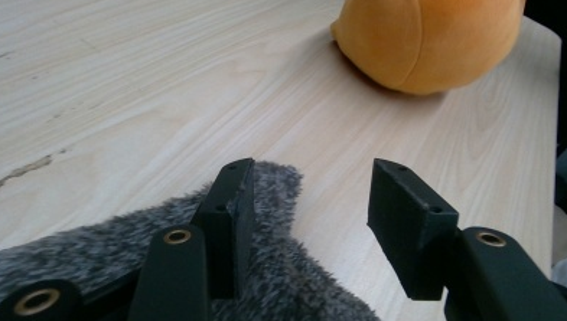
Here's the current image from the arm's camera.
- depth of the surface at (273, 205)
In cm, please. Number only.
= 13.3
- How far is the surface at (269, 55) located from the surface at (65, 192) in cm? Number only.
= 17.2
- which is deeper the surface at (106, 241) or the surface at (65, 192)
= surface at (65, 192)
